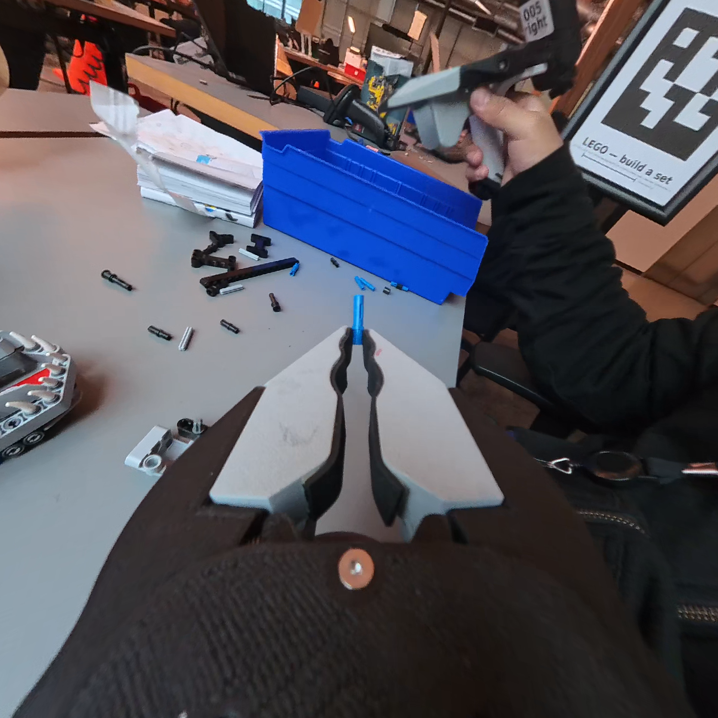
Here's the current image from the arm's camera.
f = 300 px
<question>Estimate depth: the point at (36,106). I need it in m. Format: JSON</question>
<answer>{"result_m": 0.442}</answer>
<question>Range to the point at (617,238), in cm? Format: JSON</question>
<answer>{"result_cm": 447.4}</answer>
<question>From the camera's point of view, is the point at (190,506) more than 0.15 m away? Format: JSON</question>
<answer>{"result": false}</answer>
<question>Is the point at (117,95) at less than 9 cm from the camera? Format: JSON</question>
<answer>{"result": false}</answer>
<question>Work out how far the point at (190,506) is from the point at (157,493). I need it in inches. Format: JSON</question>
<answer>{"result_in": 0.3}</answer>
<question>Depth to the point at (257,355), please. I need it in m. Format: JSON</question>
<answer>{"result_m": 0.241}</answer>
